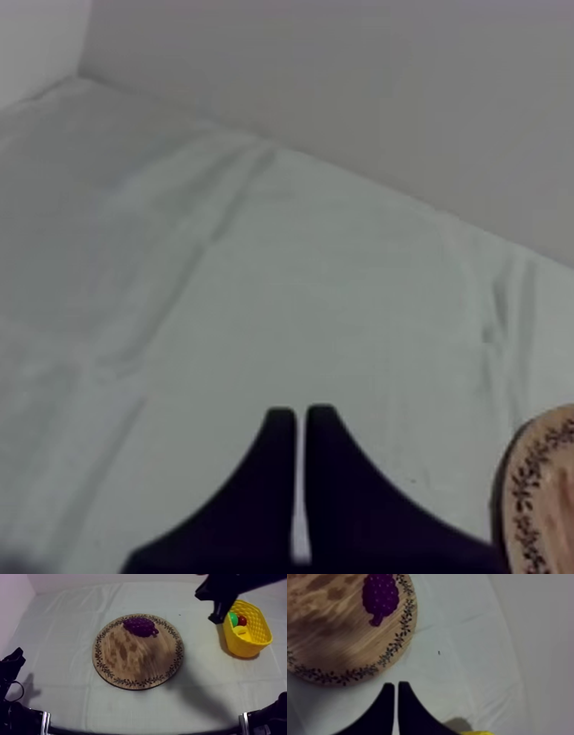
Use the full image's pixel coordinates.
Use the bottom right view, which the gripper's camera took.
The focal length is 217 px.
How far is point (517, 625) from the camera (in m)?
0.533
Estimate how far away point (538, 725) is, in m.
0.541
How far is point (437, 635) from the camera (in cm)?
45.1
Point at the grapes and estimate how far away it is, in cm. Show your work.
Pixel: (380, 590)
Endpoints: (362, 597), (396, 586)
Apparent span = √((396 − 362)² + (597 − 586)²) = 36 px
Real span ≈ 6.5 cm
Distance from the camera = focal length × real span ÷ apparent span = 217 × 6.5 ÷ 36 = 39.2 cm
